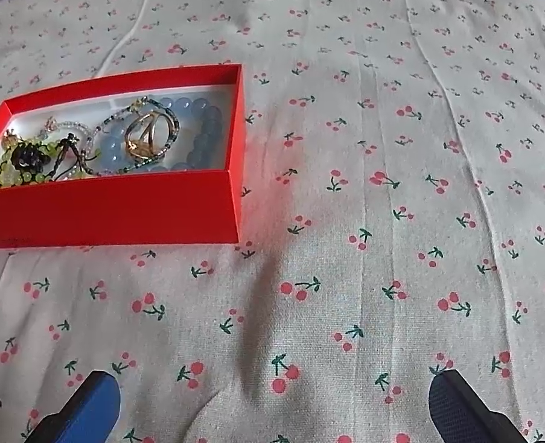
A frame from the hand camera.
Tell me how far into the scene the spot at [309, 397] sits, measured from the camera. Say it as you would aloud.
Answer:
One hundred forty-nine millimetres
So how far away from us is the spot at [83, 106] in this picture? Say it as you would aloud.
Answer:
Two hundred twenty-one millimetres
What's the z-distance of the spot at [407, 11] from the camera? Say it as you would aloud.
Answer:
Three hundred fifty-two millimetres
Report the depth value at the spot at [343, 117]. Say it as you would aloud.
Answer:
Two hundred fifty-nine millimetres
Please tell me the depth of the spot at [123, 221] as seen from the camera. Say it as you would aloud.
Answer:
One hundred eighty-six millimetres
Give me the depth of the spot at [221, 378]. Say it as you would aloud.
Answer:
One hundred fifty-seven millimetres
